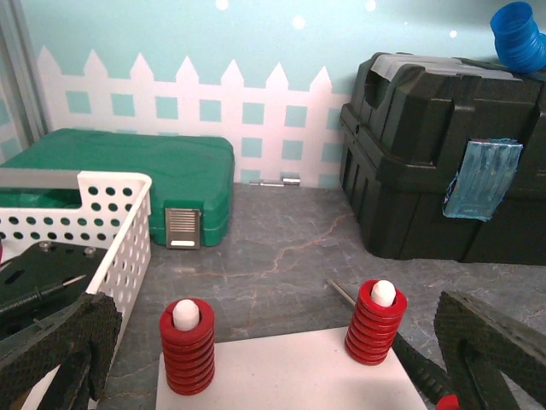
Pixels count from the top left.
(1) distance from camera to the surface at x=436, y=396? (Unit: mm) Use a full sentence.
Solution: Seen from the camera, the surface at x=436, y=396 lies at a depth of 216 mm.
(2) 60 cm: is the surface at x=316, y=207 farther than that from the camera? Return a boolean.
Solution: False
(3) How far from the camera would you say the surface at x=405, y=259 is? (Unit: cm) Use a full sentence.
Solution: In this image, the depth of the surface at x=405, y=259 is roughly 35.2 cm.
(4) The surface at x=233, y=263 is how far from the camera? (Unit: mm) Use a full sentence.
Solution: The depth of the surface at x=233, y=263 is 331 mm.
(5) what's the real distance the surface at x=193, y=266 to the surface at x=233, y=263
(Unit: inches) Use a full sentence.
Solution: The segment joining the surface at x=193, y=266 and the surface at x=233, y=263 has a length of 1.5 in.
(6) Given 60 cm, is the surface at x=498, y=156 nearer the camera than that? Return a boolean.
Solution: True
